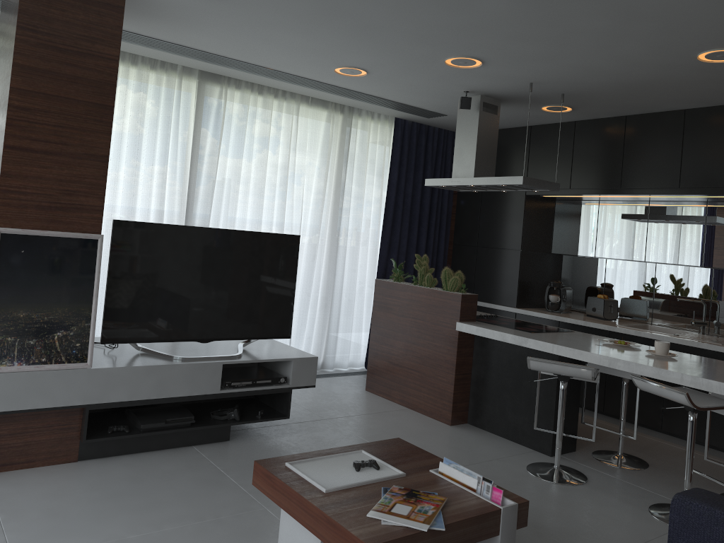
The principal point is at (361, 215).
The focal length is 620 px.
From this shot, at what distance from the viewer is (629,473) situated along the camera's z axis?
3.89m

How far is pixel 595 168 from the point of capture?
18.1 feet

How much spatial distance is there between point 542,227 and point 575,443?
8.28 ft

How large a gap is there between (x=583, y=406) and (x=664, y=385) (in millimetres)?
1066

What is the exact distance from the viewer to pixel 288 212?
572 cm

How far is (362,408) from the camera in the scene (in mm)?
4819

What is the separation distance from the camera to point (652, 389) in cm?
327

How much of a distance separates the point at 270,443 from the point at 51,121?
2.24 metres

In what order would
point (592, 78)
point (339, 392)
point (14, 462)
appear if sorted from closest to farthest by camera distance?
1. point (14, 462)
2. point (592, 78)
3. point (339, 392)

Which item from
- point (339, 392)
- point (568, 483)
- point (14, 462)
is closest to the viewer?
point (14, 462)

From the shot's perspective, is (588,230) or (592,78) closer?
(592,78)

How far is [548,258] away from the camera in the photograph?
250 inches

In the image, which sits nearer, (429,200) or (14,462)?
(14,462)

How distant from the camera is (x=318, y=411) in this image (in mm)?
4635

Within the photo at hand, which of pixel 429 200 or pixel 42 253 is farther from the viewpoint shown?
pixel 429 200

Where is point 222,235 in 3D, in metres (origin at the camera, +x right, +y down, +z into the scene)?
(-0.88, 0.12, 3.91)

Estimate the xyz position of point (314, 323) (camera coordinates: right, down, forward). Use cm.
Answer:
(-45, 102, 590)

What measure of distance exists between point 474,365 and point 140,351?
7.77 ft

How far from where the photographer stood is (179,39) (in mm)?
4277

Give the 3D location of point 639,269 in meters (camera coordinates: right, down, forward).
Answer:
(2.58, 0.50, 5.81)

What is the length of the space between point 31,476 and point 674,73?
436 cm

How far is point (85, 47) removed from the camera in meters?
3.26

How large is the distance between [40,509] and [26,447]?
1.67 feet
